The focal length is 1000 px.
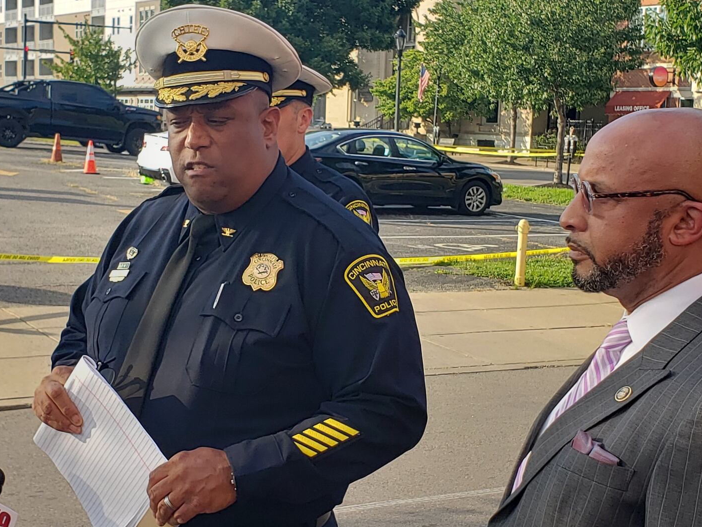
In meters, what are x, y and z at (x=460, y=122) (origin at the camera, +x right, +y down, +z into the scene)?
(6.00, -7.75, 54.94)

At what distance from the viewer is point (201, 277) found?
2.33 metres

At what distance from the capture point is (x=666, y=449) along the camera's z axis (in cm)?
156

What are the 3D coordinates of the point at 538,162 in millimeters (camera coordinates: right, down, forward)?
(8039, -4307, 42701)

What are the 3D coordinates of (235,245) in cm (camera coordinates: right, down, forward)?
(-27, -4, 233)

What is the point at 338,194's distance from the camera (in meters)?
4.36

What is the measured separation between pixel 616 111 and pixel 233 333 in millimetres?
45347

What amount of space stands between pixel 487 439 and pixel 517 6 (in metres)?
22.4

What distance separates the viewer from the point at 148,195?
18.1 m

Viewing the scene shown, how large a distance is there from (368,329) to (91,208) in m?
14.5

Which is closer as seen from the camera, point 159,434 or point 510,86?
point 159,434

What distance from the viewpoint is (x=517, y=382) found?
24.3 ft

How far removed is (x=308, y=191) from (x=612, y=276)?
817 millimetres

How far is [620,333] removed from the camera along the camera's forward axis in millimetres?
1962

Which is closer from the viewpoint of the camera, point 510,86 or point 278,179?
point 278,179

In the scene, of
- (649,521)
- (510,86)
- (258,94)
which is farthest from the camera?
(510,86)

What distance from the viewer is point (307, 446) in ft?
6.90

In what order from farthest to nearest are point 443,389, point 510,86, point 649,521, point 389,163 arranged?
1. point 510,86
2. point 389,163
3. point 443,389
4. point 649,521

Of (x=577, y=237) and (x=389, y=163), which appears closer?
(x=577, y=237)

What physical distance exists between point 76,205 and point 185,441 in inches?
580

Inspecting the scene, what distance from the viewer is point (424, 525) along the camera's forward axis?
4.80 meters

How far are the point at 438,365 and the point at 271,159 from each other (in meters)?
5.48

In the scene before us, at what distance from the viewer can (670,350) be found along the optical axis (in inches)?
68.1
